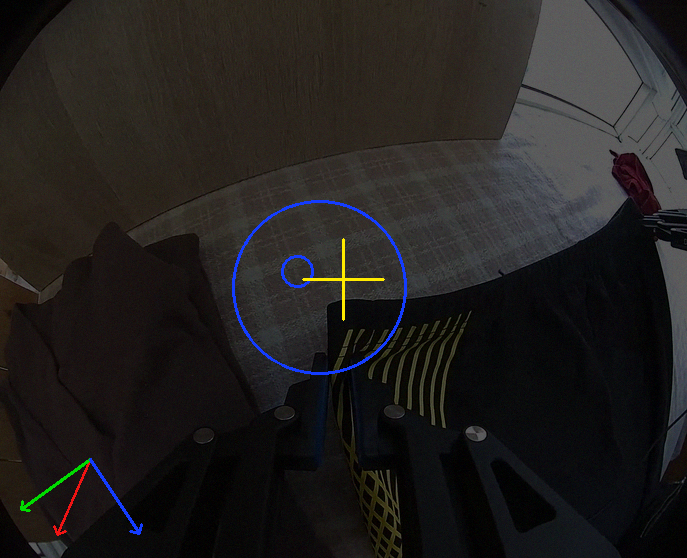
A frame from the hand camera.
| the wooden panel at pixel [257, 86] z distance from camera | 110 mm |
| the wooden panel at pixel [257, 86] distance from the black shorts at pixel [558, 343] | 238 mm |
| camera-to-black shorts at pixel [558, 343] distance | 124 mm |
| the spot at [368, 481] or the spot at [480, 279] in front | The spot at [368, 481] |
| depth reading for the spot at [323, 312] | 137 mm |
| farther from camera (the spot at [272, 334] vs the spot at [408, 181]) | The spot at [408, 181] |
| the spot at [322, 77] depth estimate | 122 mm |
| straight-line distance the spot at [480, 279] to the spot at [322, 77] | 156 mm |
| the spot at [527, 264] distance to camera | 149 mm |
